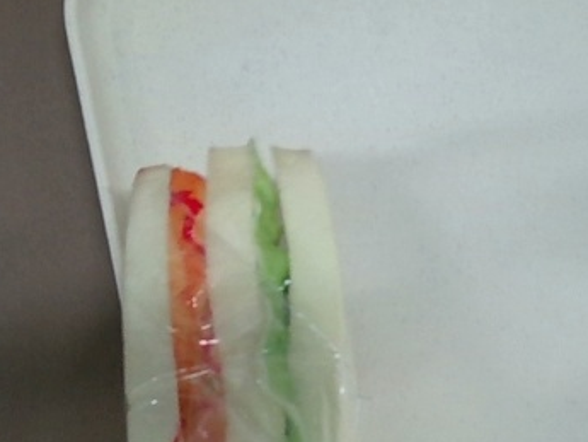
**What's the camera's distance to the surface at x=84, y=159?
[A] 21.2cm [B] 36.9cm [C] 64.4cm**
[A] 21.2cm

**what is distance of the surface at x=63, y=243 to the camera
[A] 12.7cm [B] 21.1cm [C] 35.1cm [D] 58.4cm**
[B] 21.1cm

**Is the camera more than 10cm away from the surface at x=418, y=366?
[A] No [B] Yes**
[B] Yes

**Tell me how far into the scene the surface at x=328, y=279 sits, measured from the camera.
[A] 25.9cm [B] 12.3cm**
[B] 12.3cm

